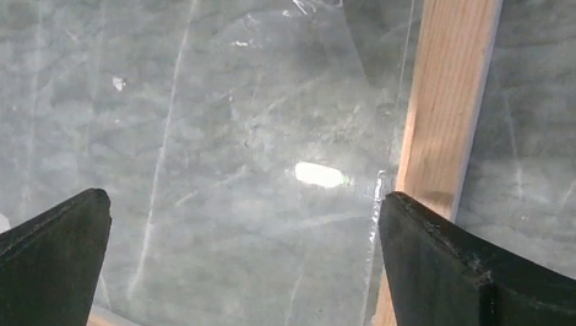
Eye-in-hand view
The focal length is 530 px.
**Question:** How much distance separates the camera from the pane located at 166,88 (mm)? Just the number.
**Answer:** 212

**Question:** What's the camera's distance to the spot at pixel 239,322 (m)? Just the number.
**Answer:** 0.249

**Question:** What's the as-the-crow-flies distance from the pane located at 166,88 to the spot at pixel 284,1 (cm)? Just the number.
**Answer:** 6.5

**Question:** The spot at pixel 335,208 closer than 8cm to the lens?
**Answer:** No.

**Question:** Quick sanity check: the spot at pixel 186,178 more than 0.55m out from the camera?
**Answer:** No.

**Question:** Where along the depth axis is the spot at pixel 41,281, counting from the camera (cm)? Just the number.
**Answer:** 10.4

